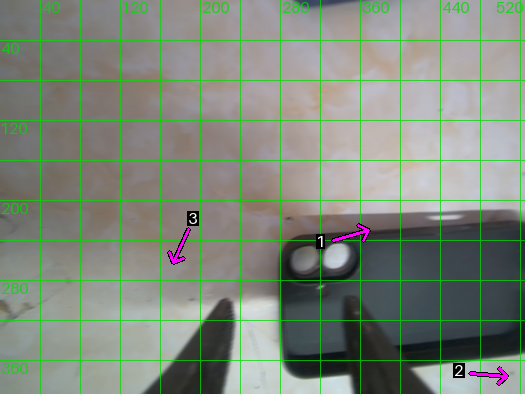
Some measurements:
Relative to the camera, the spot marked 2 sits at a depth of 13 cm.
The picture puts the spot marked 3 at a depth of 12 cm.
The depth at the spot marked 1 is 12 cm.
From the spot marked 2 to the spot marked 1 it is 14 cm.
